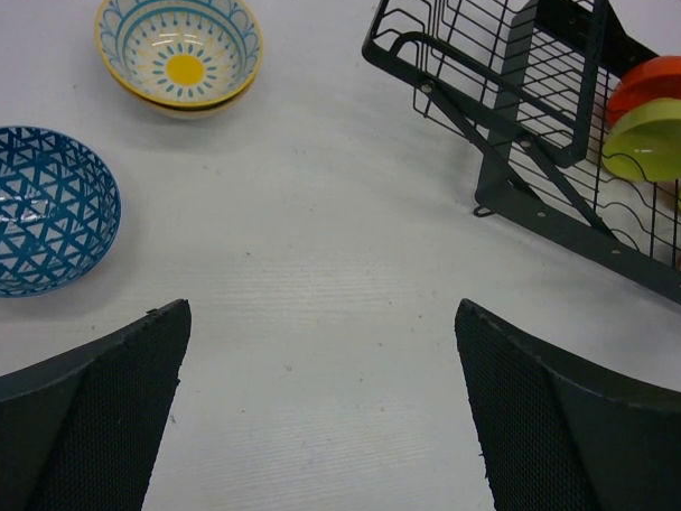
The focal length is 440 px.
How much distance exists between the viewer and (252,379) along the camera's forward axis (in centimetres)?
35.4

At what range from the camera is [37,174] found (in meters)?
0.32

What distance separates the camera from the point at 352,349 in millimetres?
388

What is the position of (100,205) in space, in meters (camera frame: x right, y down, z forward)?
(-0.178, -0.037, 0.321)

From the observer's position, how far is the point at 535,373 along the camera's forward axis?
0.09 meters

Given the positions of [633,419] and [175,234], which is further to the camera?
[175,234]

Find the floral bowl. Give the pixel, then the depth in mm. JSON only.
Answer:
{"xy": [180, 46], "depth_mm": 379}

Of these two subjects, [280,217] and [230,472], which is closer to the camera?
[230,472]

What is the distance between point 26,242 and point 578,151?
1.418 feet

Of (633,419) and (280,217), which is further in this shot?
(280,217)

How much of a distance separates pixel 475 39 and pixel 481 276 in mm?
298

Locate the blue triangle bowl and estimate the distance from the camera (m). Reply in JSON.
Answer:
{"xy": [38, 208], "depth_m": 0.322}

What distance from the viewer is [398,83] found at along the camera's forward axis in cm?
47.9

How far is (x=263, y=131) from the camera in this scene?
1.349 feet

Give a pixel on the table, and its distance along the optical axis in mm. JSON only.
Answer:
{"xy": [335, 265], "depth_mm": 402}

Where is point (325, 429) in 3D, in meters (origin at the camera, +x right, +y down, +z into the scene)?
(-0.013, 0.145, 0.363)

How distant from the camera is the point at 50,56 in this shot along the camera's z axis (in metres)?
0.36

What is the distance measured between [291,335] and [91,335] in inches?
6.02

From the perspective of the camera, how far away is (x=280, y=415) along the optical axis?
0.35m

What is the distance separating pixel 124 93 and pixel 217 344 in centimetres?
23.1
